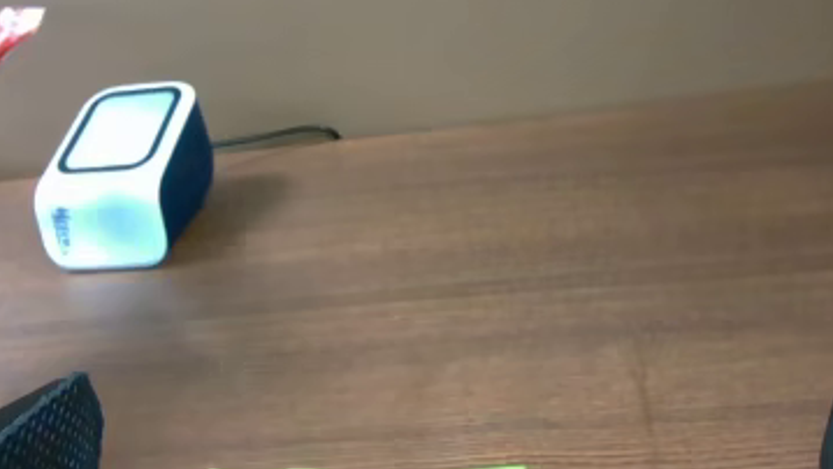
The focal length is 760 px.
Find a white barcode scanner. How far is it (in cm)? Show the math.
Position in the image: (126, 179)
Edges: (41, 180), (212, 172)
Size in the image = sqrt((212 - 41)^2 + (180 - 172)^2) = 171 px
Actual size: about 11.2 cm
Distance = focal length * actual size / size in the image = 760 * 11.2 / 171 = 49.8 cm
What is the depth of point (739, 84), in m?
0.617
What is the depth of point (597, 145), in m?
0.575
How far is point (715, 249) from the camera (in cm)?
43.6
